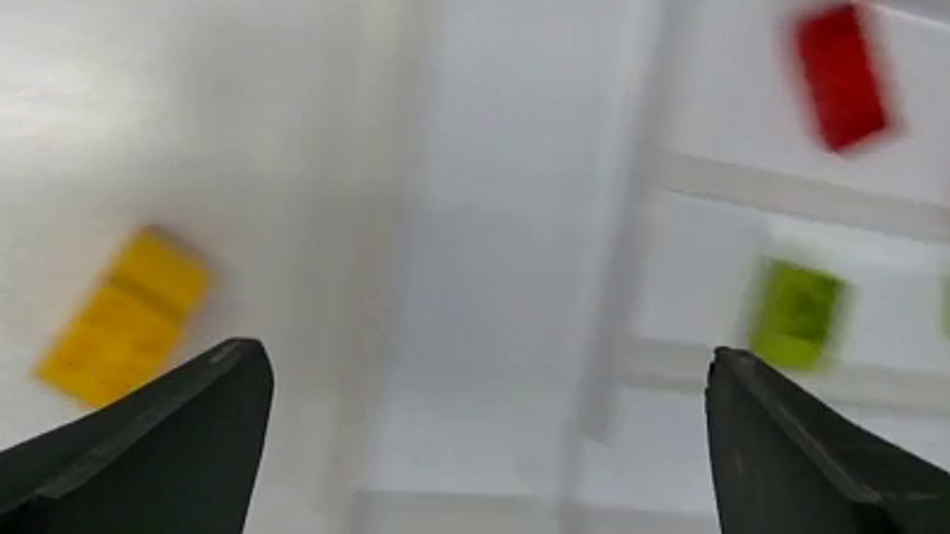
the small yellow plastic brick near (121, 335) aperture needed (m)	0.033
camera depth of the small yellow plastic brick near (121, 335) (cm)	31.5
